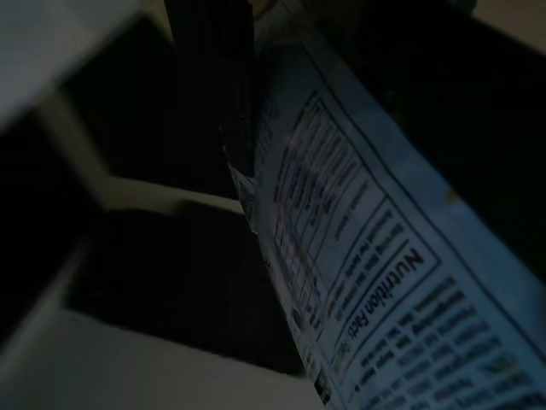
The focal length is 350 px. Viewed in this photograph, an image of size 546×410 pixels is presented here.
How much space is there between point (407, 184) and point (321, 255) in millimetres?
25

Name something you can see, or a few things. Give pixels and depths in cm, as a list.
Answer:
- snack packet [368, 256]: 7.1 cm

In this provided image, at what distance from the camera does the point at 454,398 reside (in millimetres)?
63

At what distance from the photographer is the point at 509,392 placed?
5.5cm

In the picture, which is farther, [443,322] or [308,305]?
[308,305]

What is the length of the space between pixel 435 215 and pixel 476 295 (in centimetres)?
1.4

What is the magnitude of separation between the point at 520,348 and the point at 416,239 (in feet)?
0.07

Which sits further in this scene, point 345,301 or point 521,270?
point 345,301

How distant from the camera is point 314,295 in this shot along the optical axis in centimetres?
8.5

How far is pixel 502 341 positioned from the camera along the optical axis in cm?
5.4

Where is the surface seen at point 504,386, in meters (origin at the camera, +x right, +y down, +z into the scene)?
(0.037, 0.030, 0.055)

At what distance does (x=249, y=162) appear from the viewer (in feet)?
0.30

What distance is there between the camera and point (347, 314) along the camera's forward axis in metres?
0.08

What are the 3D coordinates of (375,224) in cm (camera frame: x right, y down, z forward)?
(2.1, 0.5, 6.9)

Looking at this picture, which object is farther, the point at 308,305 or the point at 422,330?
the point at 308,305

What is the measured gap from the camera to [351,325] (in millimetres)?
77

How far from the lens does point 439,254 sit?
6.0 cm
